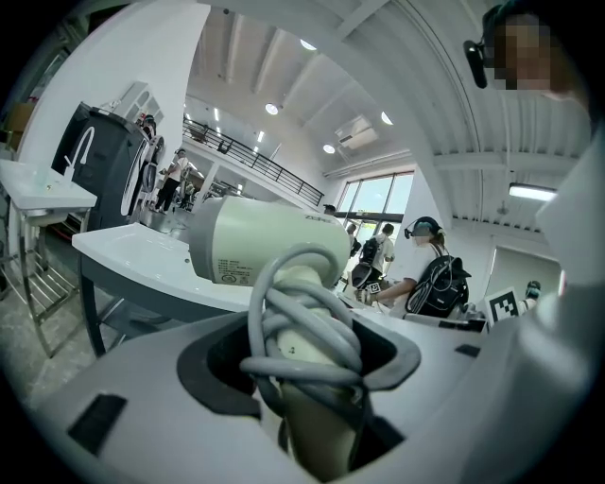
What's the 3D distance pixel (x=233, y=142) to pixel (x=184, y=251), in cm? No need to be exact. 713 cm.
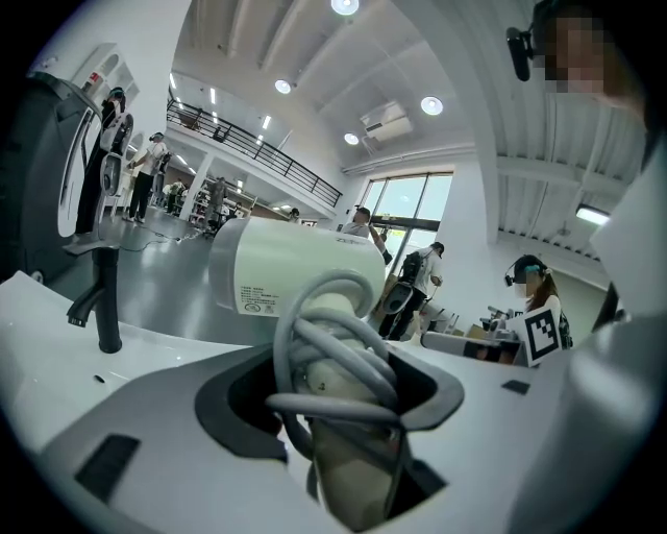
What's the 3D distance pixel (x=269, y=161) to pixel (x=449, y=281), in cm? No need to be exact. 627 cm.
